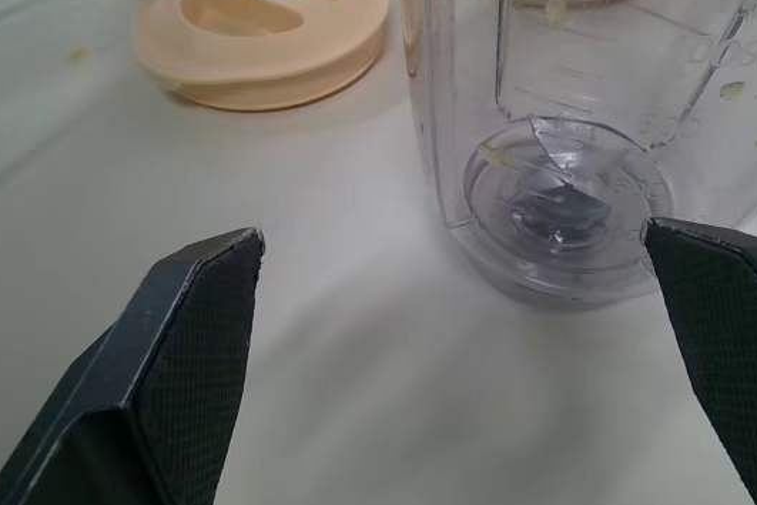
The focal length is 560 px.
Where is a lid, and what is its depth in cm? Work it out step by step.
Location: (268, 29)
Edge pixels: (136, 52), (386, 10)
Apparent size = √((386 − 136)² + (52 − 10)²) = 254 px
Real size ≈ 12.3 cm
Depth = focal length × real size / apparent size = 560 × 12.3 / 254 = 27.1 cm
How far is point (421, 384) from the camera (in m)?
0.167
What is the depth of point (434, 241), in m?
0.202
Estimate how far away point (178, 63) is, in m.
0.256
